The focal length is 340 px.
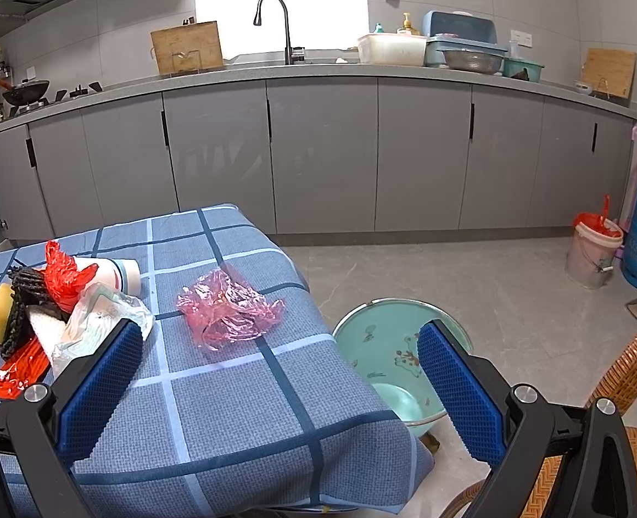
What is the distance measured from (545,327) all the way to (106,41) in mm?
2566

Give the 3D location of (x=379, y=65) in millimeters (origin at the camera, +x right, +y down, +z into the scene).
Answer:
(244, -708, 1099)

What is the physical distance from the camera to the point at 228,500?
0.21 m

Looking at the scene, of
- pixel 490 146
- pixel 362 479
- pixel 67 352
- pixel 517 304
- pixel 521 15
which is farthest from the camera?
pixel 521 15

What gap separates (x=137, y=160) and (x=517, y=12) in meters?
2.27

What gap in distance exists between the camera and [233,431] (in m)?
0.25

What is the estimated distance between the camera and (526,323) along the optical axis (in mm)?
1025

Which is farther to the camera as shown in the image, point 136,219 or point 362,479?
point 136,219

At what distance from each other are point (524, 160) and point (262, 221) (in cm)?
122.5

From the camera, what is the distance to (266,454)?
237 mm

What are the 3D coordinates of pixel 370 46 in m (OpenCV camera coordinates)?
(0.225, -0.808, 1.115)

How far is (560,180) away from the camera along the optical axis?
1.34m

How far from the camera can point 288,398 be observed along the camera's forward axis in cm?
28.3

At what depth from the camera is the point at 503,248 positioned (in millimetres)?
1457

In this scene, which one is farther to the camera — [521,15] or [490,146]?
[521,15]

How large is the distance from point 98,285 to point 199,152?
3.481 feet

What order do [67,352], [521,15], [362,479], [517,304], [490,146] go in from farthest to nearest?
[521,15]
[490,146]
[517,304]
[362,479]
[67,352]

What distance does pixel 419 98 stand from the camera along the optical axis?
116.9 centimetres

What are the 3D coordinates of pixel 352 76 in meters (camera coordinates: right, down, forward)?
(0.143, -0.670, 1.124)

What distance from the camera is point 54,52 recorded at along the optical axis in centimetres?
135.5

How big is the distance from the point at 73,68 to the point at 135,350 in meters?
2.29

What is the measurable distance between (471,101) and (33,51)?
2610 mm

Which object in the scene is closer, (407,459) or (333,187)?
(407,459)
